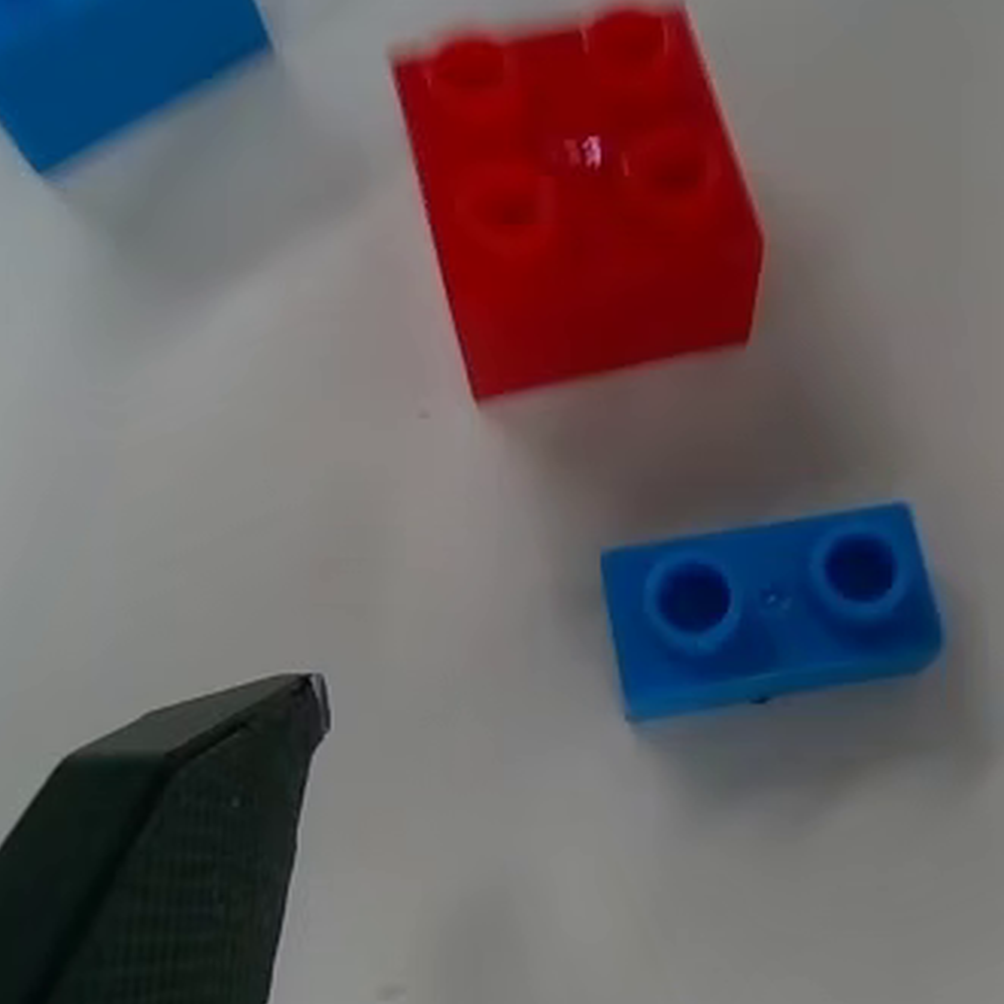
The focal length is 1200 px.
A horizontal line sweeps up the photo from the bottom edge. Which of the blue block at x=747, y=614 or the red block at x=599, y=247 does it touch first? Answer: the blue block
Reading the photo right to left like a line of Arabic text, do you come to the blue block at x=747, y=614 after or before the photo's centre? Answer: before
